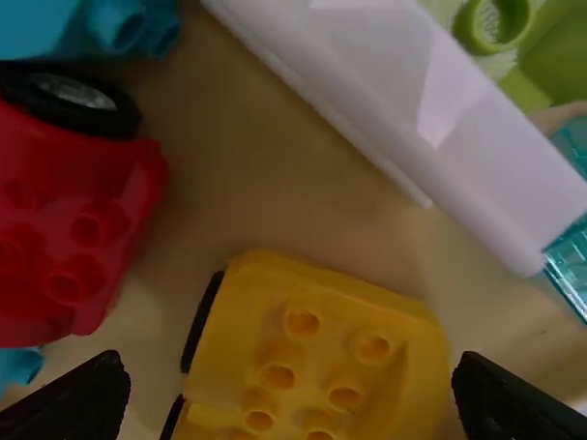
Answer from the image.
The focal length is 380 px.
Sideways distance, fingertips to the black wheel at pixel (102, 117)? Something like 3.8 centimetres to the left.
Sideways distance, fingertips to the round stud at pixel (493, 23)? Something like 3.3 centimetres to the right.
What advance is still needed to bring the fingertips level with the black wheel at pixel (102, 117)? Approx. 1.0 centimetres.
